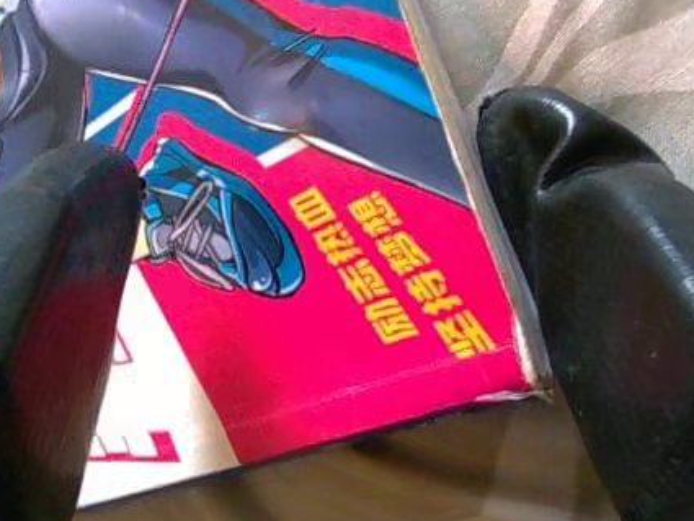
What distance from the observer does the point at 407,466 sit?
0.110m

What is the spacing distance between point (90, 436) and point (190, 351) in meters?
0.040

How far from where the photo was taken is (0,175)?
0.142m

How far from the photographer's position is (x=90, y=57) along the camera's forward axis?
0.130 meters

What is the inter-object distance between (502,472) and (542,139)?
5.1 cm

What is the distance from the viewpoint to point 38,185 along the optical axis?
0.224 ft

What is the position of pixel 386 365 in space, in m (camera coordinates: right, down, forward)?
(0.006, 0.016, 0.098)

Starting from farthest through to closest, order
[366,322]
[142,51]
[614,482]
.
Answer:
[142,51], [366,322], [614,482]

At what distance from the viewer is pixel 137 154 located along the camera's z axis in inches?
4.85

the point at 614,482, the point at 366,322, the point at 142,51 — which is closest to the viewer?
the point at 614,482

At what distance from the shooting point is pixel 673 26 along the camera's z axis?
9.0cm

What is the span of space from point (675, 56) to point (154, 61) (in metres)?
0.088

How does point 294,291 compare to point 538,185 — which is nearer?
point 538,185

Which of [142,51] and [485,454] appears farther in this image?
[142,51]

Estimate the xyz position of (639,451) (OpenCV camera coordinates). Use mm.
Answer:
(30, 20, 68)

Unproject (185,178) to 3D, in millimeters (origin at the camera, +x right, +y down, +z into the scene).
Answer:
(-30, -15, 118)

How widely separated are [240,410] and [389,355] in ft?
0.095

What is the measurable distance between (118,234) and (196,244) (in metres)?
0.031

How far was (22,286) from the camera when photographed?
5.6 centimetres

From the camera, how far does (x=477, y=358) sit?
90 millimetres

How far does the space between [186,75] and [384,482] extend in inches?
3.17

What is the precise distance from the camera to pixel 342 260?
0.102m

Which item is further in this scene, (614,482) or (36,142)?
(36,142)
